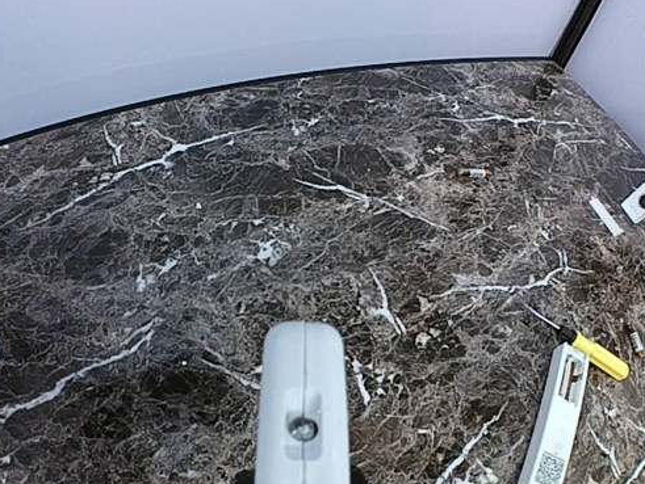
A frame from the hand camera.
Report the depth value at the spot at (83, 217). Answer in cm.
39.4 cm

Quick one: depth of the spot at (150, 447)? Answer in cm.
29.2 cm

By how much does the camera's distance to the spot at (37, 193) exceed its distance to the spot at (375, 442)? Answer in cm.
7.2 cm

